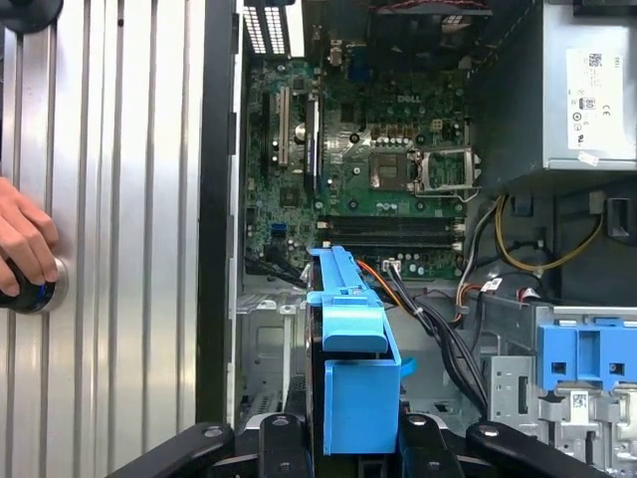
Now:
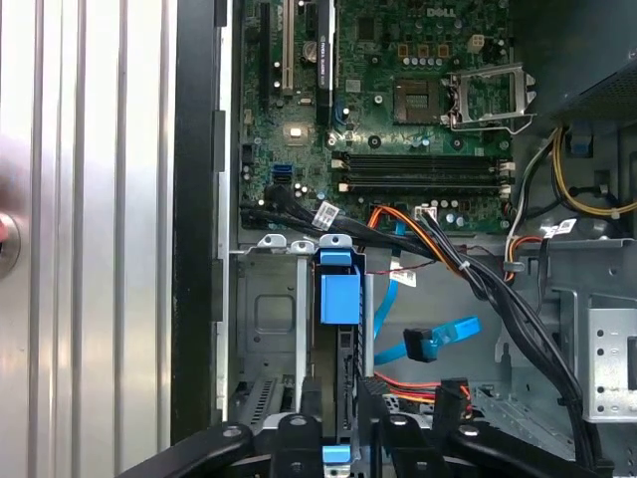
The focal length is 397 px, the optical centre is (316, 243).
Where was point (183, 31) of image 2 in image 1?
[205, 161]
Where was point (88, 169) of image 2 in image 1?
[122, 222]
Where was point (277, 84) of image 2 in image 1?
[274, 158]
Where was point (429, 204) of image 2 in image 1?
[395, 258]
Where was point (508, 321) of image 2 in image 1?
[445, 355]
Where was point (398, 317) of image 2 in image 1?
hidden
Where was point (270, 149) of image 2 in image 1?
[269, 210]
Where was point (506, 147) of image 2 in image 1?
[460, 209]
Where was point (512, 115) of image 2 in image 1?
[462, 186]
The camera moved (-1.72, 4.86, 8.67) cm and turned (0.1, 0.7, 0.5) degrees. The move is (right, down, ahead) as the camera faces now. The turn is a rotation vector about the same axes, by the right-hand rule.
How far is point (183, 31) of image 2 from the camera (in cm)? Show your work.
Match in image 1: (205, 161)
Lens distortion: small
Corrected for the turn = (205, 161) rotated by (-0.1, -0.7, -0.5) degrees = (199, 162)
Shift in y = 162 - 31 = 131 px
Pixels from centre = 162 - 243 = -81 px
Depth = (focal length * move down - pixels from centre * move ahead) / shift = (397 * 4.86 - (-81) * 8.67) / 131 = (1929.42 - (-702.27)) / 131 = 2631.69 / 131 = 20.1 cm
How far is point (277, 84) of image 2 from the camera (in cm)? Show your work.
Match in image 1: (274, 158)
Lens distortion: small
Corrected for the turn = (274, 158) rotated by (-0.1, -0.7, -0.5) degrees = (268, 159)
Shift in y = 159 - 84 = 75 px
Pixels from centre = 159 - 243 = -84 px
Depth = (focal length * move down - pixels from centre * move ahead) / shift = (397 * 4.86 - (-84) * 8.67) / 75 = (1929.42 - (-728.28)) / 75 = 2657.7 / 75 = 35.4 cm
